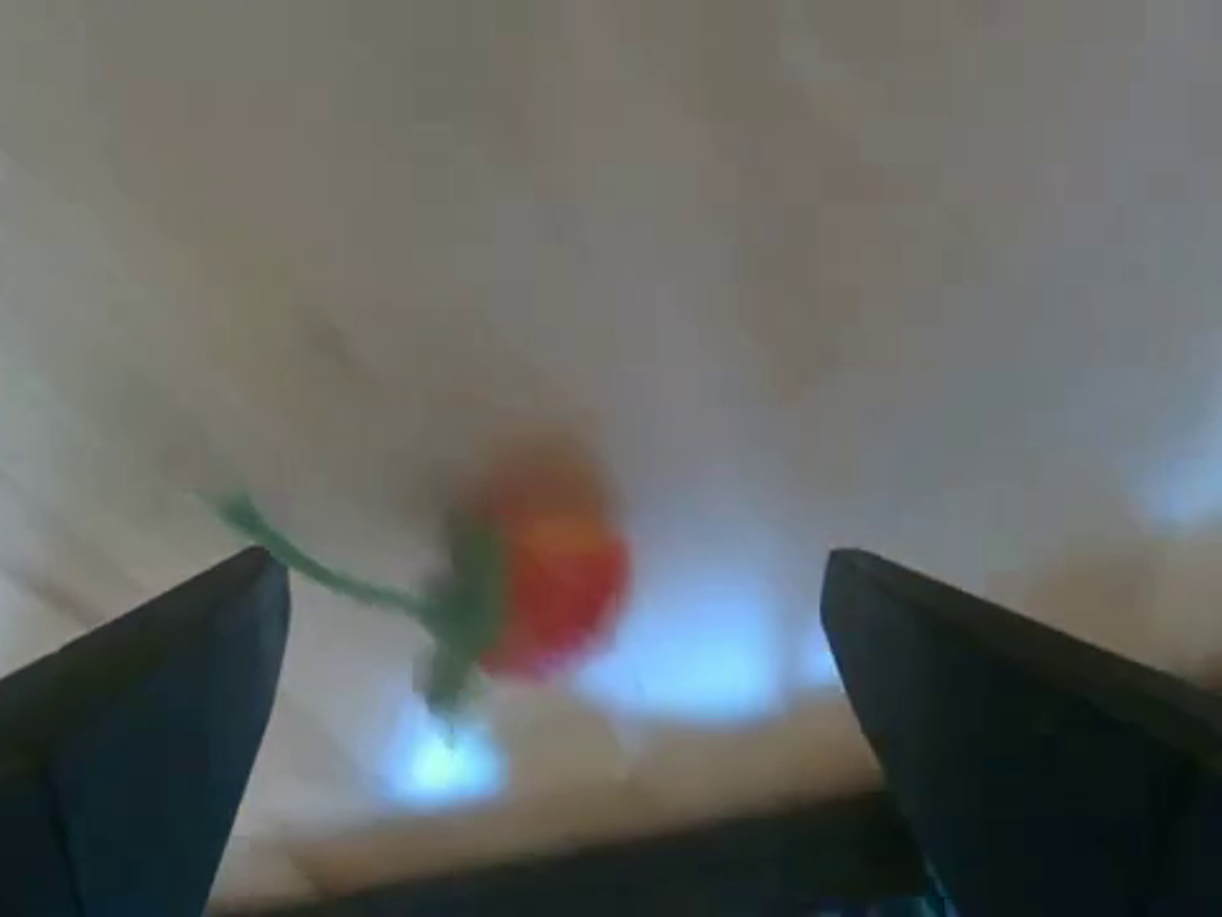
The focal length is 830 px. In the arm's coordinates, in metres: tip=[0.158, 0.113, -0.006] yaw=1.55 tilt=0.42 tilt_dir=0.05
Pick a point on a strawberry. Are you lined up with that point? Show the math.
Strawberry: pixel (546, 587)
Spot straight below the gripper: (570, 580)
Offset right in the picture ~ -0.003 m
Offset up in the picture ~ -0.001 m
Picture right, in the arm's axes = (cos(yaw), sin(yaw)) = (cos(1.55), sin(1.55)) = (0.021, 1.000)
Picture up, in the arm's axes = (-sin(yaw), cos(yaw)) = (-1.000, 0.021)
Move = offset right * picture right + offset up * picture up = -0.003 * (0.021, 1.000) + (-0.001) * (-1.000, 0.021) = (0.001, -0.003) m
Target = tip + move = (0.158, 0.113) + (0.001, -0.003) = (0.159, 0.110) m
Length of the move = sqrt(0.001**2 + (-0.003)**2) = 0.003 m
Lined up (within 0.02 m)? 0.003 < 0.02, so yes
